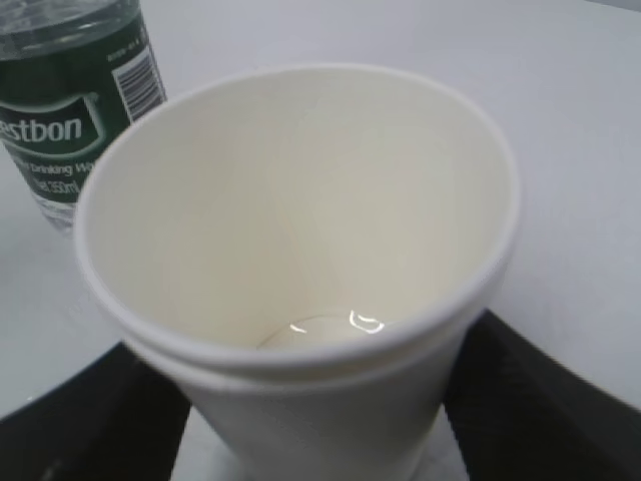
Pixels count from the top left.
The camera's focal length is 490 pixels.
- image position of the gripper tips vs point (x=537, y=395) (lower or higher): higher
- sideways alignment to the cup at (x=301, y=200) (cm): 0.4 to the left
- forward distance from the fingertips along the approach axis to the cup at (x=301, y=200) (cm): 1.3
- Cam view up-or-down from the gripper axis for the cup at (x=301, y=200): up
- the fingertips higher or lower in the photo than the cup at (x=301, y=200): lower
